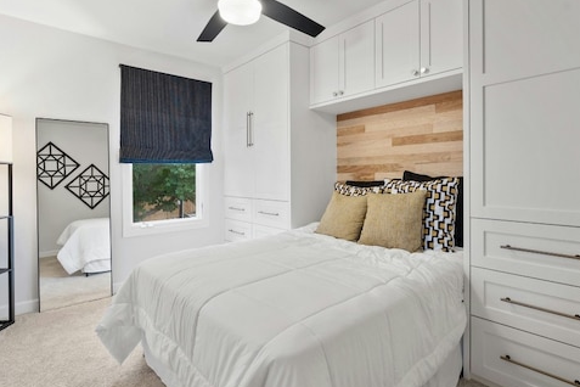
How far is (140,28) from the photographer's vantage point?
115 inches

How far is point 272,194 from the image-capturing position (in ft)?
10.9

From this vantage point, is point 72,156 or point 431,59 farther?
point 72,156

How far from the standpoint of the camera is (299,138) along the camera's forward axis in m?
3.15

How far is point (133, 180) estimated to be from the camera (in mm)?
3452

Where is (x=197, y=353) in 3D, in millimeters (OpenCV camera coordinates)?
(-384, 658, 1406)

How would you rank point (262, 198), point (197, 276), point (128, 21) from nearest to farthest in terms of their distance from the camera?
point (197, 276)
point (128, 21)
point (262, 198)

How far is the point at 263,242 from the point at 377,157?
1.38 meters

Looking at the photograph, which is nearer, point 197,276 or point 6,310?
point 197,276

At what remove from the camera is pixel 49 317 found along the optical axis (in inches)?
112

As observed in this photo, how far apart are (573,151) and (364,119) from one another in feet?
5.93

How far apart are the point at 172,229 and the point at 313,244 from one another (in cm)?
200

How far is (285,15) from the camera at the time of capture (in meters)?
2.13

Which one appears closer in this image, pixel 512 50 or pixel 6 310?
pixel 512 50

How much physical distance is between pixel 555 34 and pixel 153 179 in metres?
3.53

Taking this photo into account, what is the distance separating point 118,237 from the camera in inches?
133

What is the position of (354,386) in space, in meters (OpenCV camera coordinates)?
(0.23, 0.67, 1.20)

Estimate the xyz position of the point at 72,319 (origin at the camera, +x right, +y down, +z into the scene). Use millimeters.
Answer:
(-1825, 1045, 2814)

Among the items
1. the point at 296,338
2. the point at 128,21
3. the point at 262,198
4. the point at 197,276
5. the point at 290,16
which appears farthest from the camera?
the point at 262,198

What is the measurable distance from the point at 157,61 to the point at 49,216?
6.11 feet

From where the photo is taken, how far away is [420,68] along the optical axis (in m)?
2.34

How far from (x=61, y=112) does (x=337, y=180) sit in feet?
8.96

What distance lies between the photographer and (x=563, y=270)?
1646 millimetres
